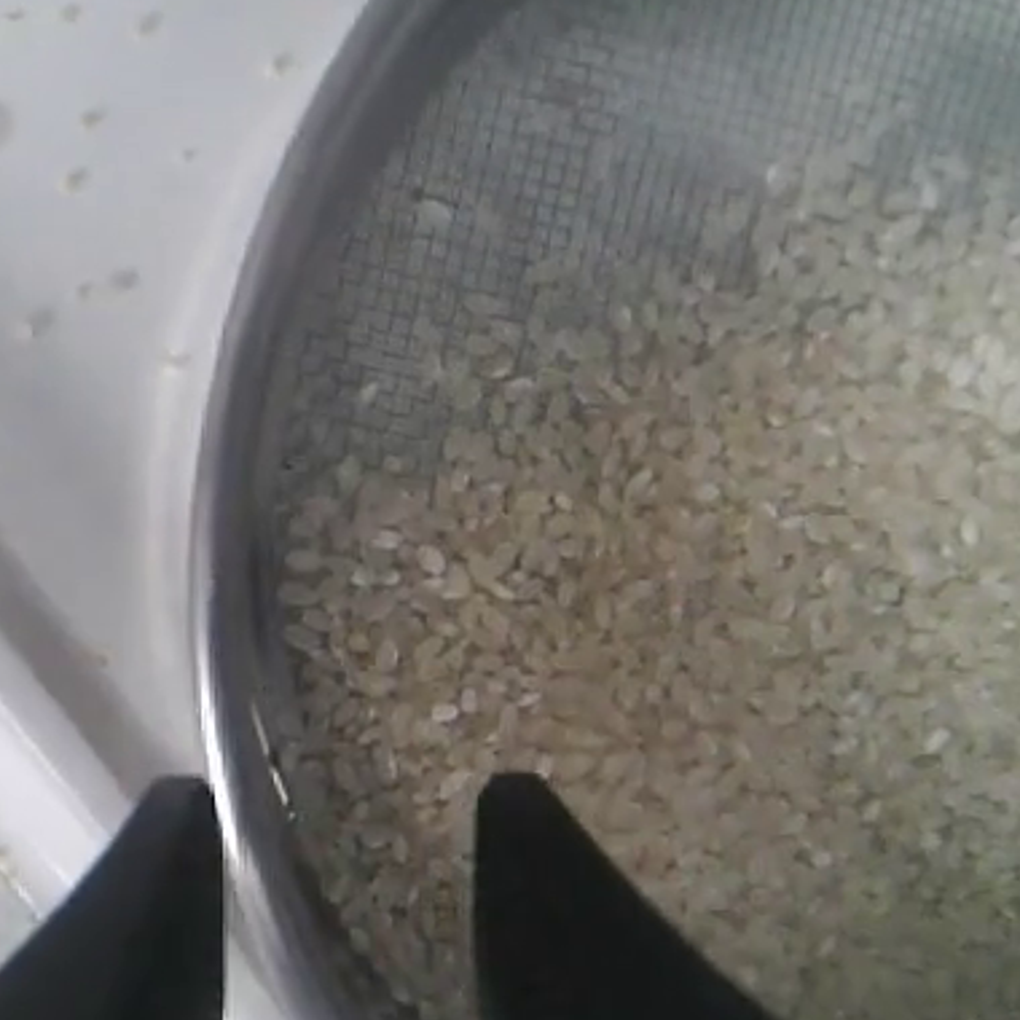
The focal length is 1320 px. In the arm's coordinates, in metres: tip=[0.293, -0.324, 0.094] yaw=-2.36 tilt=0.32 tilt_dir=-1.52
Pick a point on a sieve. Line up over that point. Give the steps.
Sieve: at (551, 124)
Going straight down, the gripper lands at: (251, 713)
Offset right in the picture ≈ 0.041 m
Offset up in the picture ≈ 0.077 m
Picture right, in the arm's axes = (cos(yaw), sin(yaw)) = (cos(-2.36), sin(-2.36)) = (-0.710, -0.704)
Picture up, in the arm's axes = (-sin(yaw), cos(yaw)) = (0.704, -0.710)
Move = offset right × picture right + offset up × picture up = 0.041 × (-0.710, -0.704) + 0.077 × (0.704, -0.710) = (0.025, -0.084) m
Target = tip + move = (0.293, -0.324) + (0.025, -0.084) = (0.318, -0.408) m
Distance to move = √(0.025² + (-0.084)²) = 0.088 m
Lined up before the move (within 0.02 m)? 0.088 ≥ 0.02, so no
